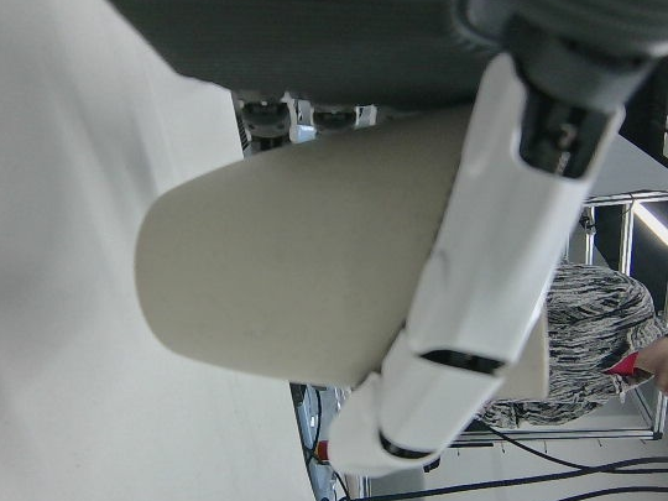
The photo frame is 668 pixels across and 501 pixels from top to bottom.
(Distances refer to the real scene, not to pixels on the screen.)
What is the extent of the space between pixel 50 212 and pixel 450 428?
0.578 ft

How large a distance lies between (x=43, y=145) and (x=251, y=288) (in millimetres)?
133

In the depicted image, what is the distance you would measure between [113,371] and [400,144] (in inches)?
7.34

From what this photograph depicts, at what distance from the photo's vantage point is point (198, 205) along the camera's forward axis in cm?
15.0

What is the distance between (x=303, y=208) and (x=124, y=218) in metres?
0.17

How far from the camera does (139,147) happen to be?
293mm

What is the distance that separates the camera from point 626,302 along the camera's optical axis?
5.200 ft

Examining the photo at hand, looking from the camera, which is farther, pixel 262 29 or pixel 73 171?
pixel 73 171

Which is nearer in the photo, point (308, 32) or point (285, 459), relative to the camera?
point (308, 32)

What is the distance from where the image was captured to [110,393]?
252 millimetres

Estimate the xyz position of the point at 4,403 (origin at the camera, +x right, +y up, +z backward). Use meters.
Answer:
(-0.110, -0.051, -0.191)

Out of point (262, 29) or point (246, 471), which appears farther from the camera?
point (246, 471)

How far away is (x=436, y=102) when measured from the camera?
0.398 feet

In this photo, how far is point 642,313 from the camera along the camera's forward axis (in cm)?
158.3

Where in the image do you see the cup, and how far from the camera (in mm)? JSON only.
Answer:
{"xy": [295, 276], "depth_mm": 133}

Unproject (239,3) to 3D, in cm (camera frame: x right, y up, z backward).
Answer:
(-1.5, 4.0, -9.3)

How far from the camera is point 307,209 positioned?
0.13 meters

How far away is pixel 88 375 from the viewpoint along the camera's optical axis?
237 millimetres
